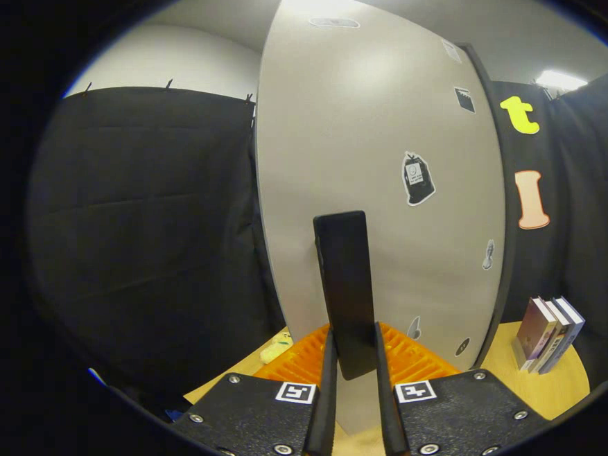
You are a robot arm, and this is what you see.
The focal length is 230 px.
| the black handle near (345, 289) depth from viewpoint (m) | 0.138 |
| the spot at pixel (535, 271) camera range (m) | 0.591 |
| the spot at pixel (226, 133) distance from lens (m) | 1.205 |
| depth of the spot at pixel (224, 163) (m) | 1.199 |
